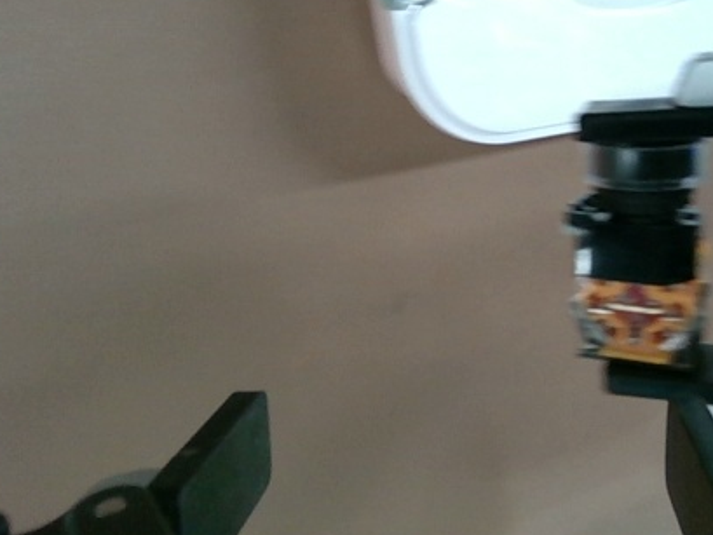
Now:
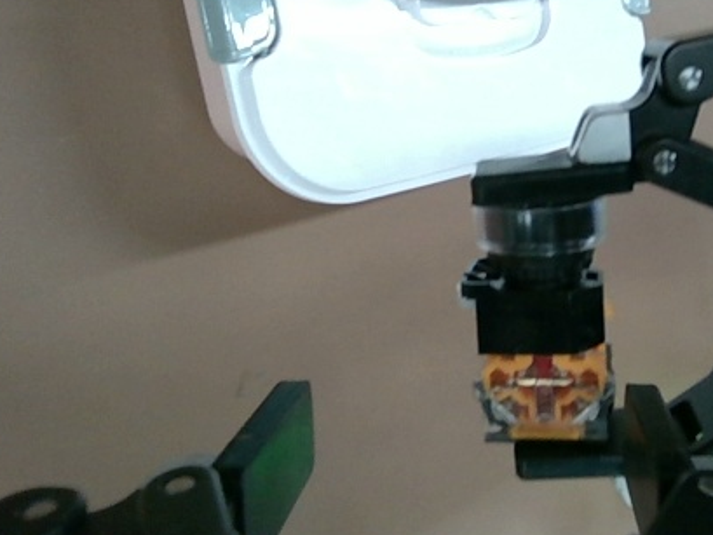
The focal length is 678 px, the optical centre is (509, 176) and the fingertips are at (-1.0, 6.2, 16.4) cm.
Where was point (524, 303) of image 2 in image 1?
[620, 235]
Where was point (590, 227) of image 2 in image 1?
[688, 168]
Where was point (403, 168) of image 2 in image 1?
[555, 113]
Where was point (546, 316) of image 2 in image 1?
[640, 248]
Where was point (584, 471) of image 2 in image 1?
[667, 392]
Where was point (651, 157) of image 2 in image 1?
out of view
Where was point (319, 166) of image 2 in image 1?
[476, 108]
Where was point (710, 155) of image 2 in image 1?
out of view
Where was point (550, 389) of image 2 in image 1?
[640, 316]
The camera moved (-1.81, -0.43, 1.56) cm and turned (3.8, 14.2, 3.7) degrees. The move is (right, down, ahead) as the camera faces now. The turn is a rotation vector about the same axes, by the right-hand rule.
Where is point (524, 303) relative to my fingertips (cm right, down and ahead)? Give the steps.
Match in image 1: (620, 235)
Lens distortion: small
With the camera's turn undone = (620, 235) rotated by (-3.8, -14.2, -3.7) degrees = (456, 278)
Disparity in x = 456 − 524 = -68 px
Pixels from centre = 456 − 509 = -53 px
Depth = (focal length × move right − pixels from centre × move ahead) ÷ disparity = (678 × (-1.81) − (-53) × 1.56) ÷ (-68) = (-1227.18 − (-82.68)) ÷ (-68) = -1144.5 ÷ (-68) = 16.8 cm
Right of the camera = (x − centre x) × depth ÷ focal length = (524 − 509) × 16.8 ÷ 678 = 0.4 cm
Down from the camera = (y − centre y) × depth ÷ focal length = (303 − 176) × 16.8 ÷ 678 = 3.1 cm
Offset = (right, down, depth) − fingertips = (0.4, 3.1, 16.8) − (-1.0, 6.2, 16.4) = (1.4, -3.1, 0.4) cm
Between the fingers? no
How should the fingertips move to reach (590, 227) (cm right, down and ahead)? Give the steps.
Match in image 1: (688, 168)
Lens distortion: small
With the camera's turn undone = (688, 168) rotated by (-3.8, -14.2, -3.7) degrees = (517, 207)
Disparity in x = 517 − 590 = -73 px
Pixels from centre = 517 − 509 = 8 px
Depth = (focal length × move right − pixels from centre × move ahead) ÷ disparity = (678 × (-1.81) − 8 × 1.56) ÷ (-73) = (-1227.18 − 12.48) ÷ (-73) = -1239.66 ÷ (-73) = 17.0 cm
Right of the camera = (x − centre x) × depth ÷ focal length = (590 − 509) × 17.0 ÷ 678 = 2.0 cm
Down from the camera = (y − centre y) × depth ÷ focal length = (227 − 176) × 17.0 ÷ 678 = 1.3 cm
Offset = (right, down, depth) − fingertips = (2.0, 1.3, 17.0) − (-1.0, 6.2, 16.4) = (3.0, -4.9, 0.6) cm
Between the fingers? no
